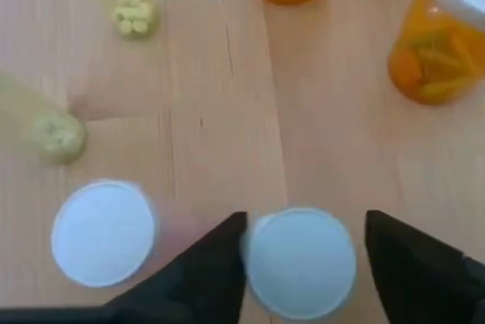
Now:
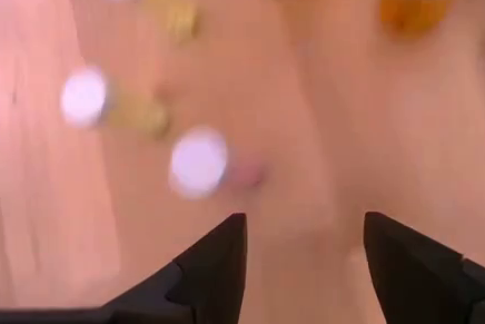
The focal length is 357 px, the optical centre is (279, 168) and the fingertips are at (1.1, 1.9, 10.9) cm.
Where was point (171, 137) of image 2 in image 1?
[81, 168]
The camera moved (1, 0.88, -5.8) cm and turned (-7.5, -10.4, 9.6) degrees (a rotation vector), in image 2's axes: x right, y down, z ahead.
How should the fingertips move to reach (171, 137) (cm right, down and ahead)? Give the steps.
Match in image 1: (81, 168)
Lens distortion: small, but there's too little parallax to triangulate reliably
Depth ≈ 22.7 cm
Right of the camera = (x - centre x) · depth / focal length = (171 - 279) · 22.7 / 357 = -6.9 cm
Down from the camera = (y - centre y) · depth / focal length = (137 - 168) · 22.7 / 357 = -2.0 cm
From the fingertips = (right, down, depth) - fingertips = (-6.9, -2.0, 22.7) - (1.1, 1.9, 10.9) = (-8.0, -3.9, 11.8) cm
Between the fingers? no
